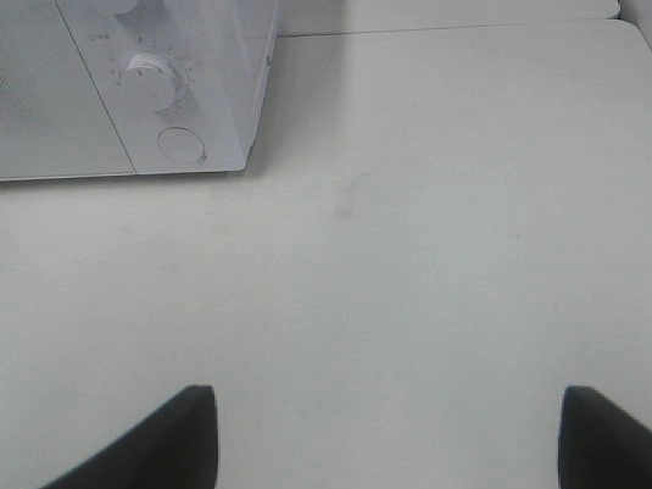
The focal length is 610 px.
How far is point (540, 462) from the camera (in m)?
0.349
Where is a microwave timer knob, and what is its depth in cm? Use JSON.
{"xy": [152, 82], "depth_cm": 42.7}
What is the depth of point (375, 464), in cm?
35.1
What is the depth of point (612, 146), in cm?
54.1
